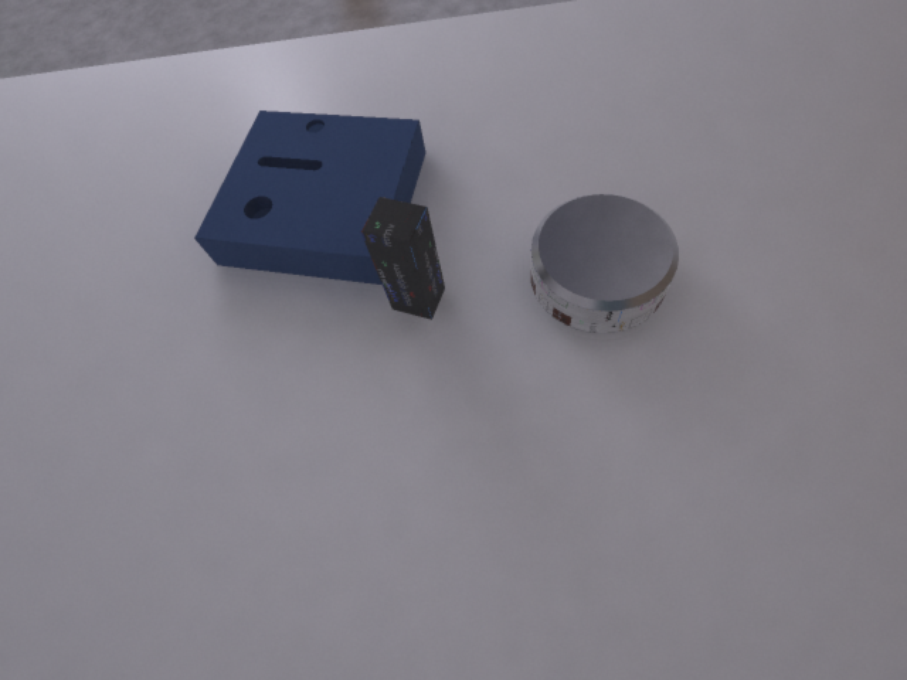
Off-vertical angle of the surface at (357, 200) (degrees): 90
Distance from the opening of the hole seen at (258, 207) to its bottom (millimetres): 12
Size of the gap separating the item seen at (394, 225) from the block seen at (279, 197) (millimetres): 12
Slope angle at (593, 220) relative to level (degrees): 0
